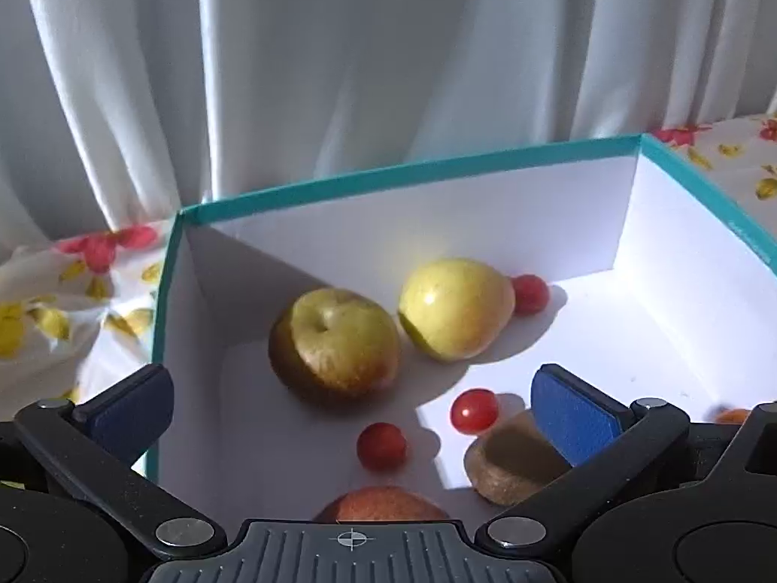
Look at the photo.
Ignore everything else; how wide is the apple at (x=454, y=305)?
approximately 2.4 inches
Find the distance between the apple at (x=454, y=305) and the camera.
approximately 11.9 inches
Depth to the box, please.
approximately 12.2 inches
